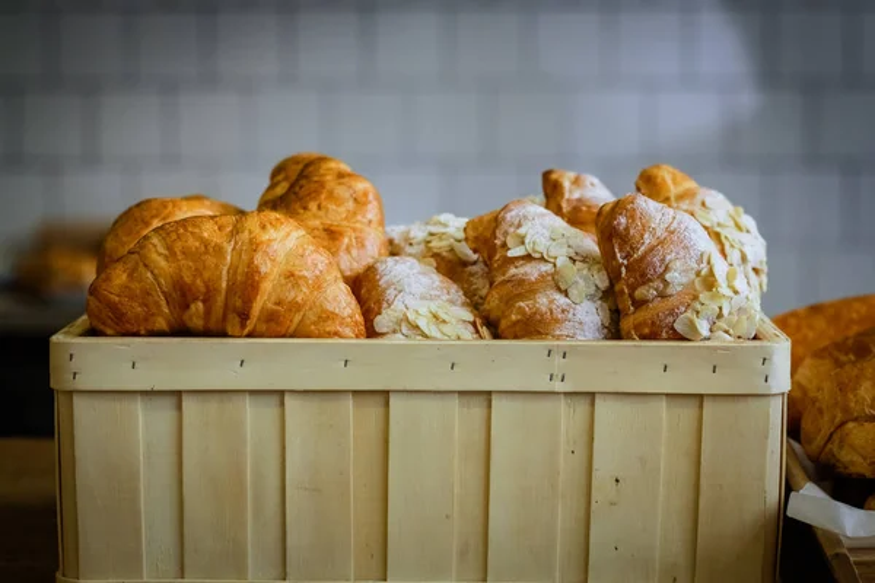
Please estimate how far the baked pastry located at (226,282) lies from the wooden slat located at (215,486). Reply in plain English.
Just about 111 millimeters.
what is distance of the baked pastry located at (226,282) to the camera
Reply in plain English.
Around 862 millimeters.
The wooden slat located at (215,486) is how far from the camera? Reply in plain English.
Looks like 866 millimeters.
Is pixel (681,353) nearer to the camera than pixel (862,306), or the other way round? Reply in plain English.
Pixel (681,353) is the nearer one.
